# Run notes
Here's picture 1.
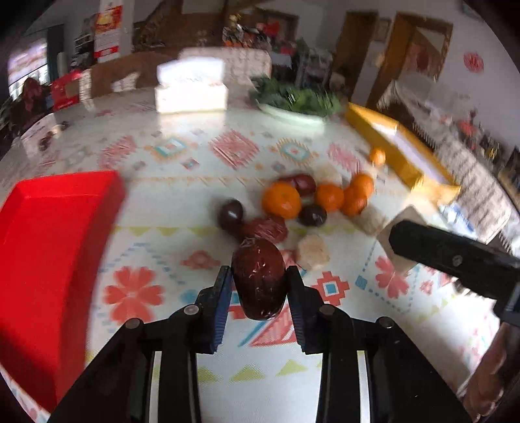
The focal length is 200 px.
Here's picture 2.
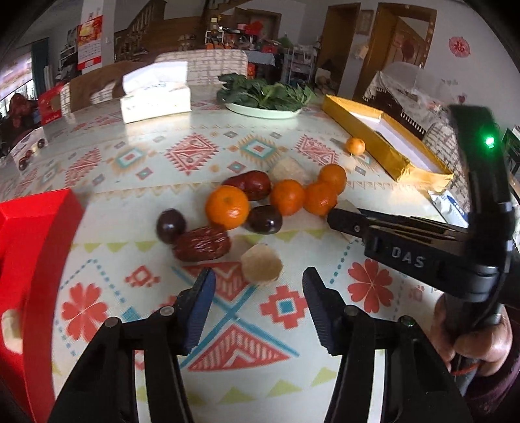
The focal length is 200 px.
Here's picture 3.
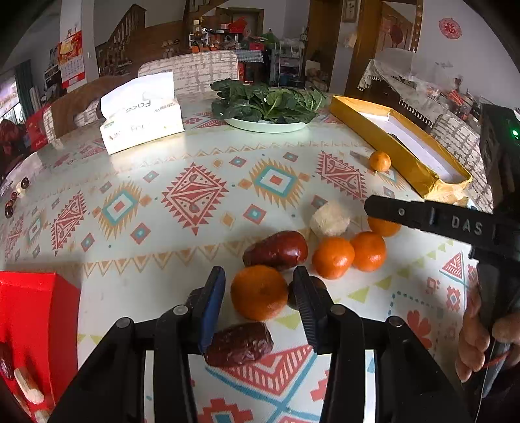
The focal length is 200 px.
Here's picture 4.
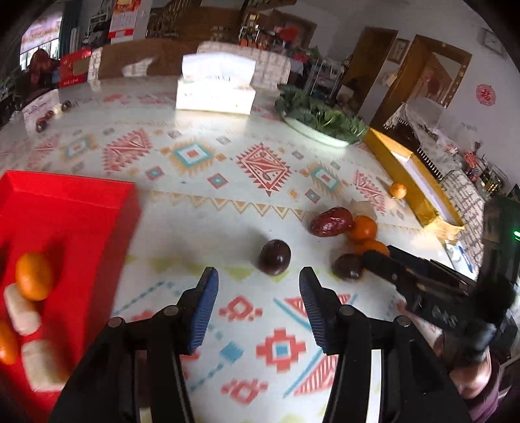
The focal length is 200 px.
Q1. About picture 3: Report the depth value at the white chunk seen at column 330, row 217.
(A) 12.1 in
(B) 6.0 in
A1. (B) 6.0 in

